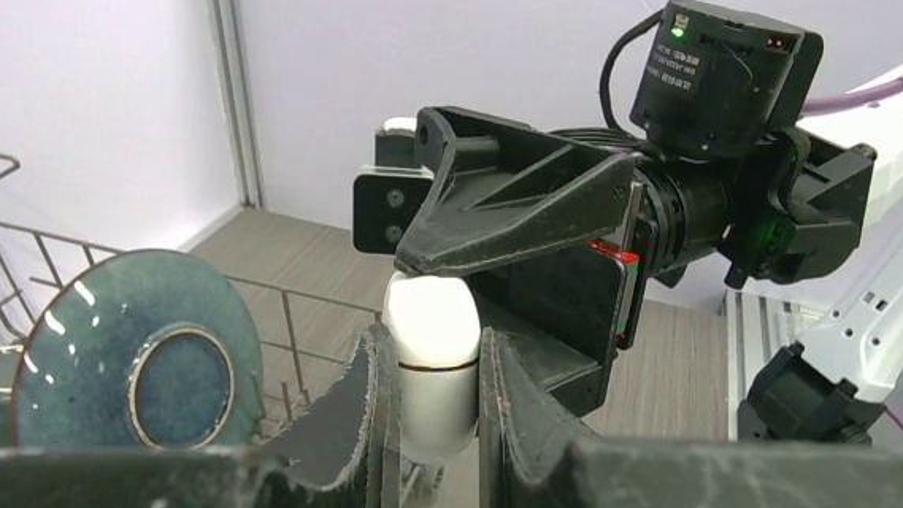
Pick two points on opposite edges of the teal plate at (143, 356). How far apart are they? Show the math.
True size ~ 17.6 cm
Edge pixels: (26, 349), (259, 349)
Apparent size = 259 - 26 = 233 px
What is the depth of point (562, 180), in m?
0.204
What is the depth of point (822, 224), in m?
0.288
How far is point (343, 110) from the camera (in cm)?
87.0
